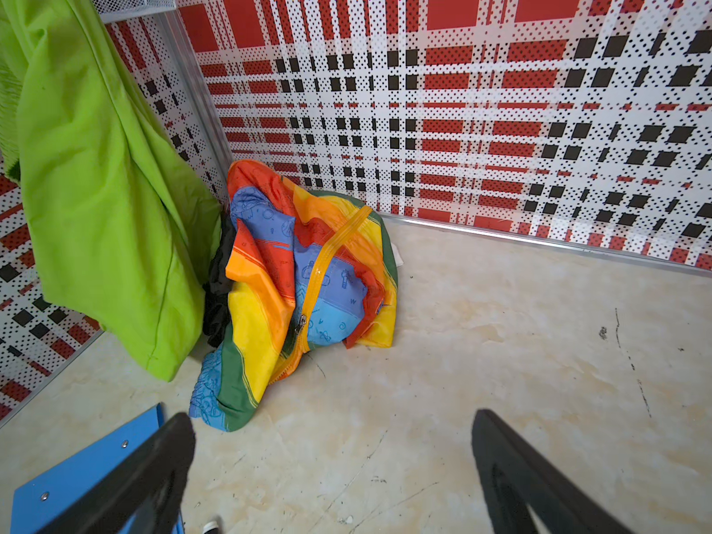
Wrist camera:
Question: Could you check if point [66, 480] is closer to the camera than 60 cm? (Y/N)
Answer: Y.

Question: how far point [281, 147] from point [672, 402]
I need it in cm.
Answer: 73.8

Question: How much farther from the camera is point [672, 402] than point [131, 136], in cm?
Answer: 9.1

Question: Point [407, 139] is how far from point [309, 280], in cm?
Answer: 35.6

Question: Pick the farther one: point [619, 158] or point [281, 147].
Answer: point [281, 147]

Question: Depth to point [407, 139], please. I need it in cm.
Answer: 57.0

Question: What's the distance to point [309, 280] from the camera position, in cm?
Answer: 35.8

